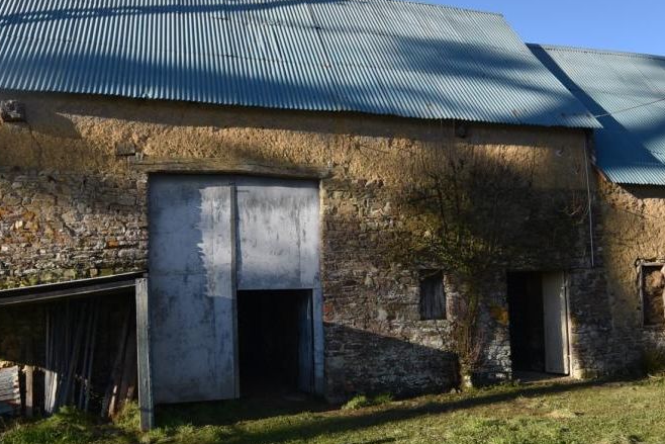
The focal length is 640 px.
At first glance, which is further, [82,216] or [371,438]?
[82,216]

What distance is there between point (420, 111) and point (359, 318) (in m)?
3.79

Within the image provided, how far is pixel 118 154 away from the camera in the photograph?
1007 centimetres

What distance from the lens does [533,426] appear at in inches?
304

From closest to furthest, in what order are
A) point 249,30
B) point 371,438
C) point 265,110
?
1. point 371,438
2. point 265,110
3. point 249,30

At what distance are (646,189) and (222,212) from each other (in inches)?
324

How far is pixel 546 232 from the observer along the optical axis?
11760mm

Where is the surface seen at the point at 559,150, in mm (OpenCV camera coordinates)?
(4367, -1369, 12147)

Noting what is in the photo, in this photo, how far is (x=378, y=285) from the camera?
10.8 meters

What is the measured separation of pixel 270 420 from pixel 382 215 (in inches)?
155

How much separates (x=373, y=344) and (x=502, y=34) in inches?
330

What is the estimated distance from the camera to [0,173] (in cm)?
959

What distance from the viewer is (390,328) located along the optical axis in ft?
35.3

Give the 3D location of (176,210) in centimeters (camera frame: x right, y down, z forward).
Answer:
(-244, -16, 1024)

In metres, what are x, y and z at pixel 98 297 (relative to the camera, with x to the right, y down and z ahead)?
(-3.49, 1.15, 9.75)

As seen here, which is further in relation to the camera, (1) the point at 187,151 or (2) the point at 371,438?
(1) the point at 187,151

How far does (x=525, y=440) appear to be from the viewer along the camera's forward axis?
22.8 ft

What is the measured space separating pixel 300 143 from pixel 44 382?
534cm

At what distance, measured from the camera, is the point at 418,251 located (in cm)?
1108

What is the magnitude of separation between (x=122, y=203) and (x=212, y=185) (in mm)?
1388

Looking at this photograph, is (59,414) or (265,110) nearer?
(59,414)

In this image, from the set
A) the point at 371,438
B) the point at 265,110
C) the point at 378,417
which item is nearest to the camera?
the point at 371,438

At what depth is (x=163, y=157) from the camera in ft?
33.5
